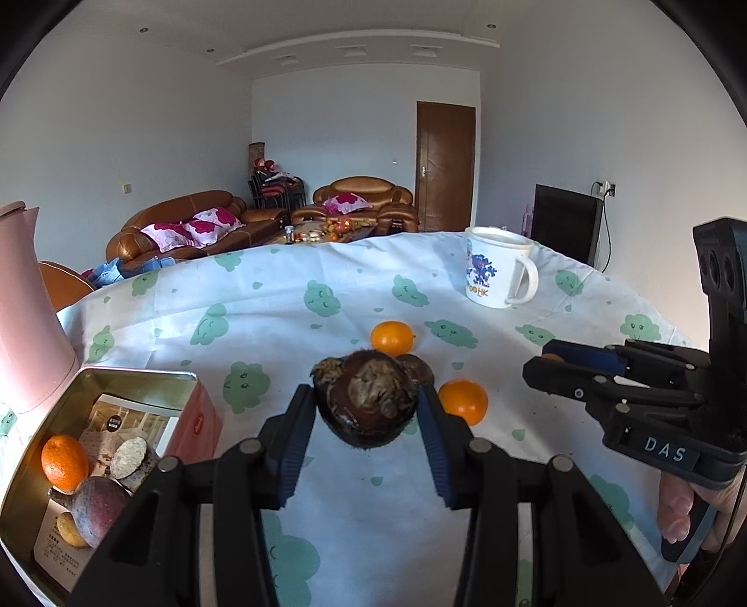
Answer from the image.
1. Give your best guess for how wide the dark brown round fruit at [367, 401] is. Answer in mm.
40 millimeters
